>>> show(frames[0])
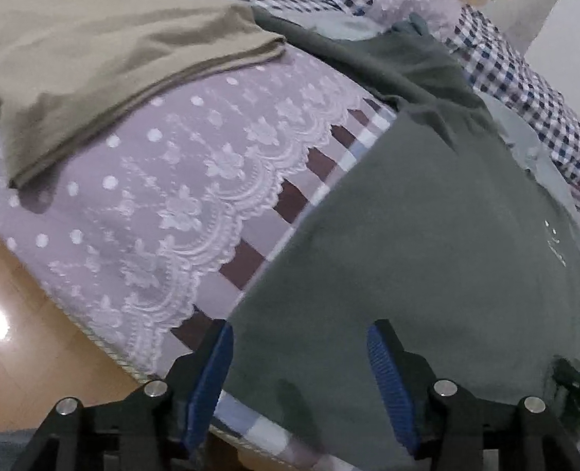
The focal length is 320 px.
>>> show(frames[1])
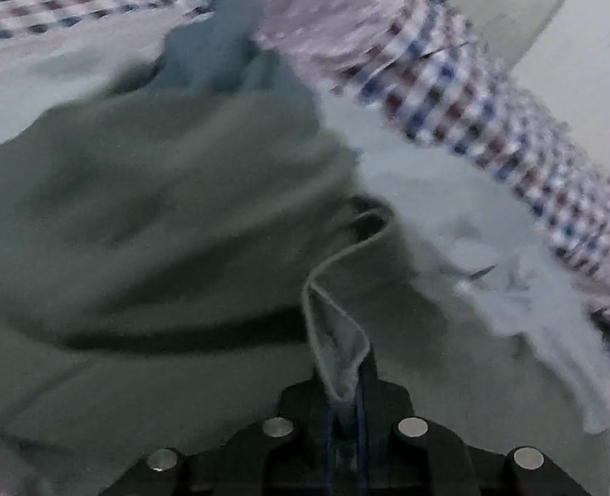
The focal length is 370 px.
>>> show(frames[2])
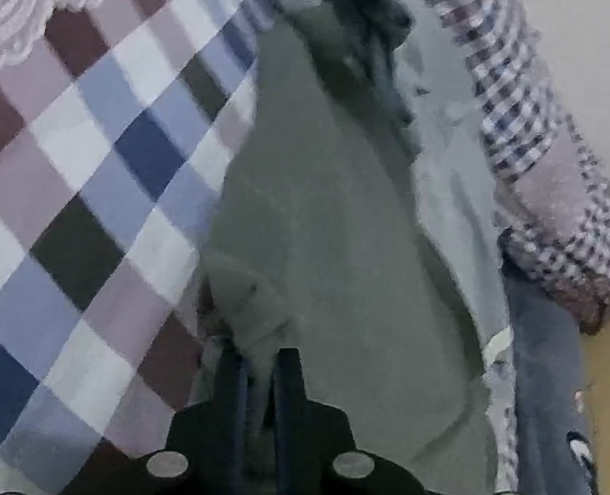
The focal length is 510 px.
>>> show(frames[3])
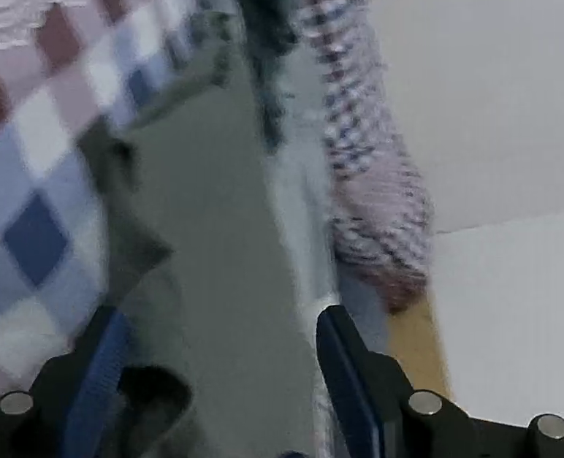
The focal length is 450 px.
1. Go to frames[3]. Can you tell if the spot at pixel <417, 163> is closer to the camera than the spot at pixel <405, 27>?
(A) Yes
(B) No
(B)
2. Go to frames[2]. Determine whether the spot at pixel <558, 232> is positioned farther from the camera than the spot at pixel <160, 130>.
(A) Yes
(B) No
(A)
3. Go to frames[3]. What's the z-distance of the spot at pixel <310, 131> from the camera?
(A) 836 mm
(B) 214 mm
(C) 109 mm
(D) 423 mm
(A)
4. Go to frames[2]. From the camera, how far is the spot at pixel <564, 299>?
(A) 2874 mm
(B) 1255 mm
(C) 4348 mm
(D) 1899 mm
(B)
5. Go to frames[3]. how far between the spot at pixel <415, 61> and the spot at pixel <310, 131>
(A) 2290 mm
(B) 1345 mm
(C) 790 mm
(C)
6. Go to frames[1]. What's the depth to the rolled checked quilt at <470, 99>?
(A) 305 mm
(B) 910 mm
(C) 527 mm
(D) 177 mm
(C)
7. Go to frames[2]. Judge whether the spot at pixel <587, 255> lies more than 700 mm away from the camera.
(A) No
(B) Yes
(B)
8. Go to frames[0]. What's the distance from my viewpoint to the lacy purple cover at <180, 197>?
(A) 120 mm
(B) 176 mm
(B)
